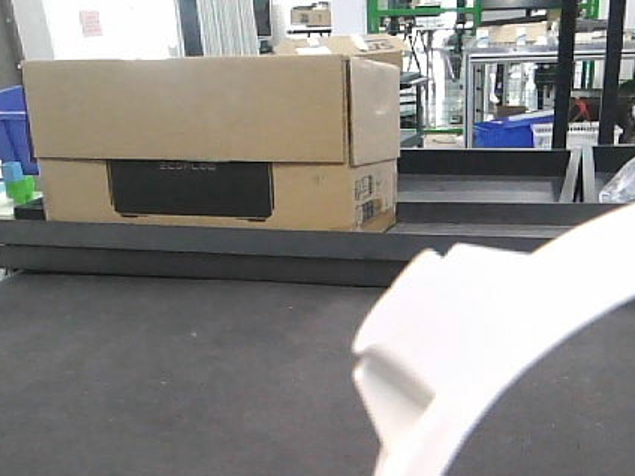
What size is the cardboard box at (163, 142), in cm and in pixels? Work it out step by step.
True size ≈ 50.9 cm
Endpoints: (33, 142), (399, 142)
Size in the image = 399 − 33 = 366 px
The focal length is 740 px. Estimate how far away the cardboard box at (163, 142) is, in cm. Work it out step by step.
Distance = focal length × true size / size in the image = 740 × 50.9 / 366 = 102.9 cm
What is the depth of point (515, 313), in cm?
9.1
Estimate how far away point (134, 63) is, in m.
0.956
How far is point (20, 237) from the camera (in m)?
1.065
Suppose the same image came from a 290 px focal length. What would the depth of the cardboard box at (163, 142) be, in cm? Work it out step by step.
Distance = focal length × true size / size in the image = 290 × 50.9 / 366 = 40.3 cm
